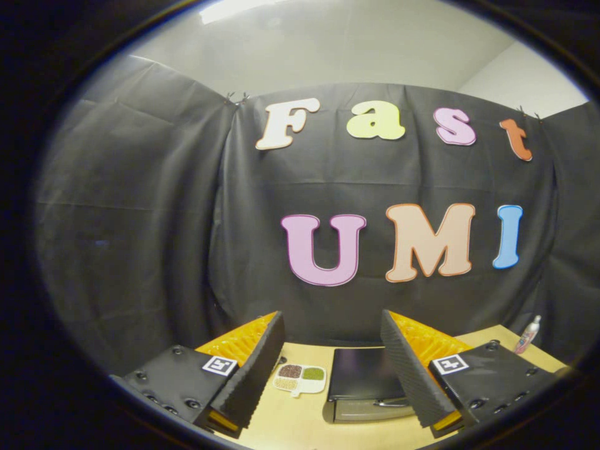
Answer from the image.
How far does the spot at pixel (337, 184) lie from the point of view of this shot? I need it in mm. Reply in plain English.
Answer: The spot at pixel (337, 184) has a depth from the camera of 700mm.
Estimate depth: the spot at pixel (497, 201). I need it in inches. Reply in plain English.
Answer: The camera is separated from the spot at pixel (497, 201) by 20.1in.
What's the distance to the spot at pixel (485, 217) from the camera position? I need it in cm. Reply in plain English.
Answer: The distance from the camera to the spot at pixel (485, 217) is 53.2cm.
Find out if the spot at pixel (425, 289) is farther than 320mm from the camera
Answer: yes
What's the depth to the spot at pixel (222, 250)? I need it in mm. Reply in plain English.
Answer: The spot at pixel (222, 250) sits 818mm from the camera.
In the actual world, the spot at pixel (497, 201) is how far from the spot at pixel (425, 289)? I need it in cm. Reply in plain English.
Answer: The distance from the spot at pixel (497, 201) to the spot at pixel (425, 289) is 50.5cm.
